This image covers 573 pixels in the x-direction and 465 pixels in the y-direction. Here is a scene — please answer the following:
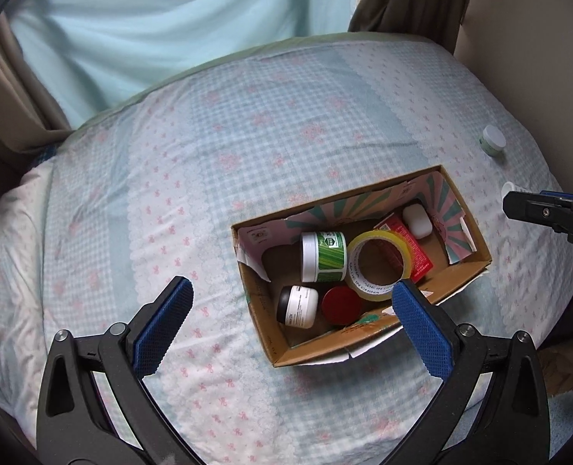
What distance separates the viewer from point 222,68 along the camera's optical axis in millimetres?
515

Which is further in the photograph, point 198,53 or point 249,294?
point 198,53

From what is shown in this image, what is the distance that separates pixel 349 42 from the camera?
0.528 metres

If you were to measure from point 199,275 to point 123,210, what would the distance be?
233 mm

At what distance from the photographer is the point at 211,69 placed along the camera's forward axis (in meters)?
0.519

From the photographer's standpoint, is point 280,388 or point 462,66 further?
point 462,66

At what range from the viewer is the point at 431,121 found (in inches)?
16.70

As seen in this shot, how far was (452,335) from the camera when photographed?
0.063m

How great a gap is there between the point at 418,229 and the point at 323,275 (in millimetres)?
181

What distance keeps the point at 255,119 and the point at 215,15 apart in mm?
567

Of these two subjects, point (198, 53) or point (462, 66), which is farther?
point (198, 53)

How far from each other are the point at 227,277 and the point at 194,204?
14.5 centimetres

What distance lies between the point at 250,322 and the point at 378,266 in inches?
8.25

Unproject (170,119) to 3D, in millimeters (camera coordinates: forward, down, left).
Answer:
(475, -265, 283)

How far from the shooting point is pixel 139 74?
63.5 cm

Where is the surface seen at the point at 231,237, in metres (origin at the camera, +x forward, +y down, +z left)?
(0.373, 0.009, 0.088)

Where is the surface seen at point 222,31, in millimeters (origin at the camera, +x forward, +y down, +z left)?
(612, -733, 247)

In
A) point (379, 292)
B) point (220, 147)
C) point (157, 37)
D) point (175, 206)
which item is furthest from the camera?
point (157, 37)

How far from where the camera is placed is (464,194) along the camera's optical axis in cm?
37.1

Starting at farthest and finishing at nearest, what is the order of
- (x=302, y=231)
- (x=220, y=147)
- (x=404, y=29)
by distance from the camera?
(x=404, y=29) > (x=220, y=147) > (x=302, y=231)

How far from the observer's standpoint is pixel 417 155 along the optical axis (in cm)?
40.2

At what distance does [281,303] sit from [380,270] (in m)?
0.160

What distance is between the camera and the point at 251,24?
62.2cm
